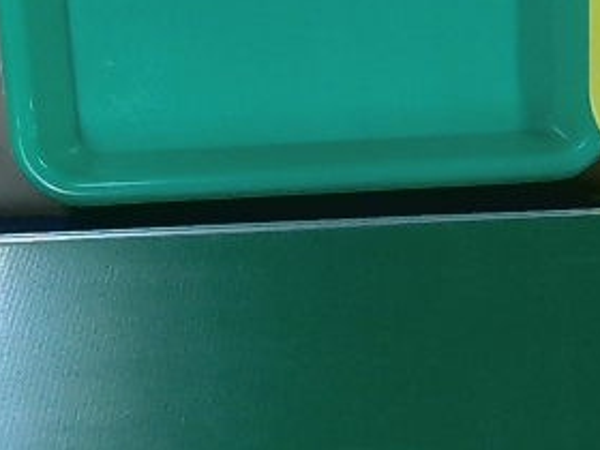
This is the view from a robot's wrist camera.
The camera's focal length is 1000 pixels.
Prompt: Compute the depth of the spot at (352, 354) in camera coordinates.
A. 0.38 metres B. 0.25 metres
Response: A

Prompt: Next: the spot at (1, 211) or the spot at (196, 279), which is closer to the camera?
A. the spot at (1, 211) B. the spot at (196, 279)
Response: B

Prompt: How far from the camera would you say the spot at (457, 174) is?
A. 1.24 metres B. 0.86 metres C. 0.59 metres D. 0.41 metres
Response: D

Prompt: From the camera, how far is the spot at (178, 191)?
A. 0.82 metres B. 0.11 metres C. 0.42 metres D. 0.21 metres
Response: C

